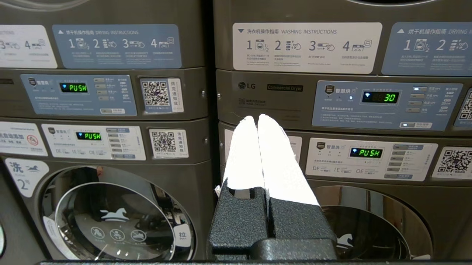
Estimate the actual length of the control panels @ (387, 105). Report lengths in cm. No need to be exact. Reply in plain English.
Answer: The length of the control panels @ (387, 105) is about 29 cm.
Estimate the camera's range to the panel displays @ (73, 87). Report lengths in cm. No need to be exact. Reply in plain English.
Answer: In camera coordinates, the panel displays @ (73, 87) has a depth of 59 cm.
